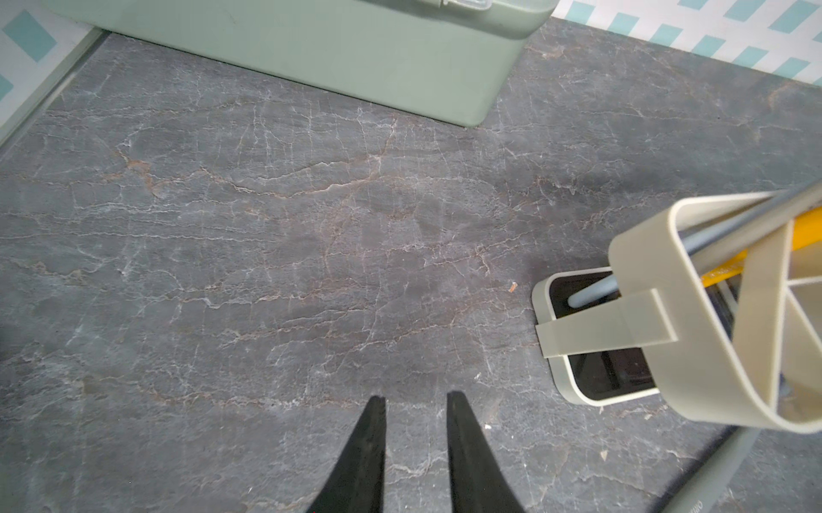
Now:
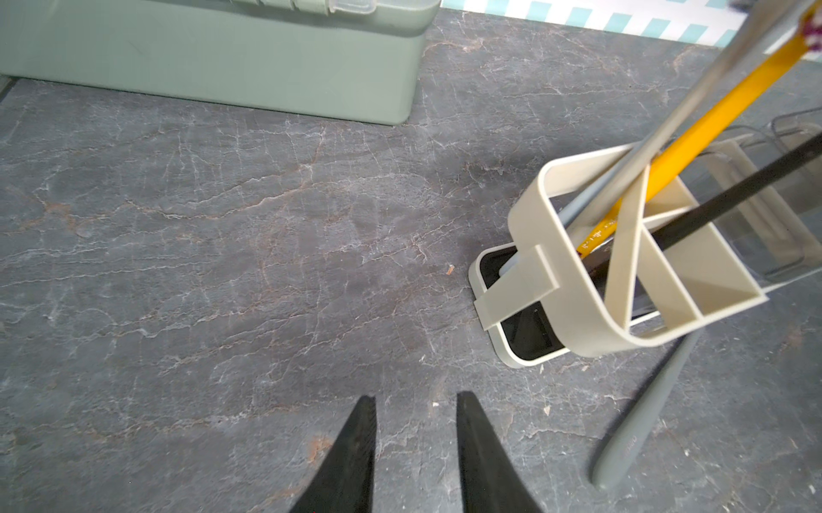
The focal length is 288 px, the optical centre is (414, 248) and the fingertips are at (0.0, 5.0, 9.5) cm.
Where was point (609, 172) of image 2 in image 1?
[736, 219]
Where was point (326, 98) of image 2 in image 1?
[406, 91]
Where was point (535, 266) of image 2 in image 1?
[645, 310]
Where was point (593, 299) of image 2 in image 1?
[734, 367]
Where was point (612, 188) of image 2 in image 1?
[738, 238]
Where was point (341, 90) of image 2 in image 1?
[423, 84]
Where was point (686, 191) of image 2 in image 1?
out of view
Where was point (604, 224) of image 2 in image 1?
[711, 272]
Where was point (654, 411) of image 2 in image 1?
[724, 479]
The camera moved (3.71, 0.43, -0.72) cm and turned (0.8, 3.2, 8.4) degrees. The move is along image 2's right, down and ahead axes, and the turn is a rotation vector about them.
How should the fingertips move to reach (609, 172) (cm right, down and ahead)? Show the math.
Same point in image 1: (736, 219)
Lens distortion: small
Without the rotation = (736, 219) rotated by (-0.8, -3.2, -8.4) degrees = (694, 182)
Shift in x = 694 - 609 = 85 px
Pixels from centre = 694 - 414 = 280 px
Depth = (focal length * move right - pixels from centre * move ahead) / shift = (288 * 3.71 - 280 * (-0.72)) / 85 = (1068.48 - (-201.6)) / 85 = 1270.08 / 85 = 14.9 cm
Right of the camera ≈ 10.1 cm
Down from the camera ≈ -3.7 cm
From the fingertips = (right, down, depth) - fingertips = (10.1, -3.7, 14.9) - (0.0, 5.0, 9.5) = (10.1, -8.7, 5.4) cm
Between the fingers? no
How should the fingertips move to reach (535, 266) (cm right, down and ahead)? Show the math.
Same point in image 1: (645, 310)
Lens distortion: small
Without the rotation = (645, 310) rotated by (-0.8, -3.2, -8.4) degrees = (627, 280)
Shift in x = 627 - 535 = 92 px
Pixels from centre = 627 - 414 = 213 px
Depth = (focal length * move right - pixels from centre * move ahead) / shift = (288 * 3.71 - 213 * (-0.72)) / 92 = (1068.48 - (-153.36)) / 92 = 1221.84 / 92 = 13.3 cm
Right of the camera = (x - centre x) * depth / focal length = (535 - 414) * 13.3 / 288 = 5.6 cm
Down from the camera = (y - centre y) * depth / focal length = (266 - 248) * 13.3 / 288 = 0.8 cm
From the fingertips = (right, down, depth) - fingertips = (5.6, 0.8, 13.3) - (0.0, 5.0, 9.5) = (5.6, -4.2, 3.8) cm
Between the fingers? no
